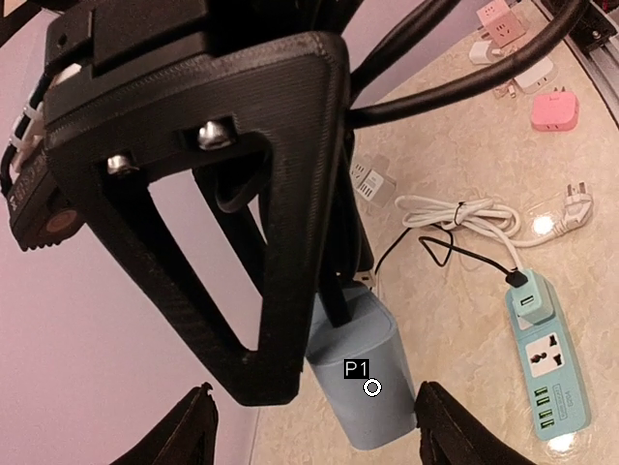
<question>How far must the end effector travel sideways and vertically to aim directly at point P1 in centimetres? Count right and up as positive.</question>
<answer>1.6, 0.9</answer>
